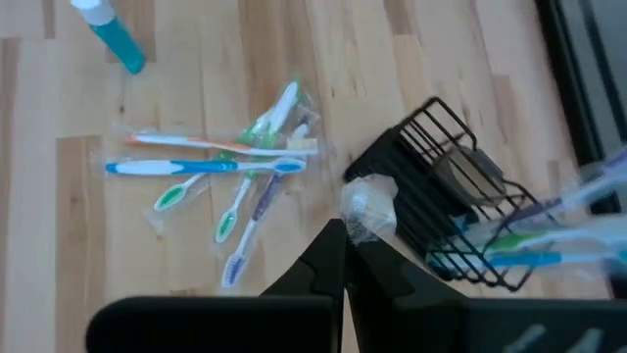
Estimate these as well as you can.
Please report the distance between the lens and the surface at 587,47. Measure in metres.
0.42 metres

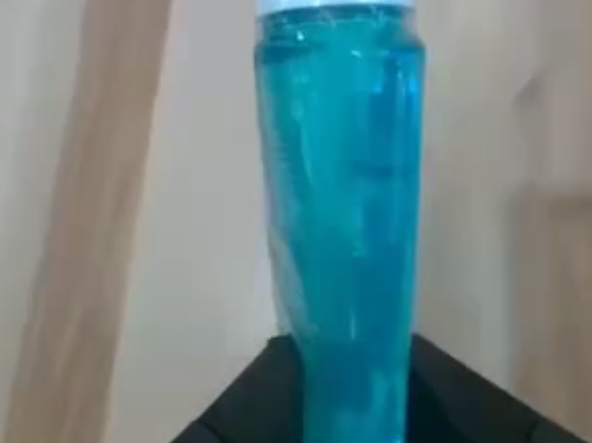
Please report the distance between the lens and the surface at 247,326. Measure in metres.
0.16 metres

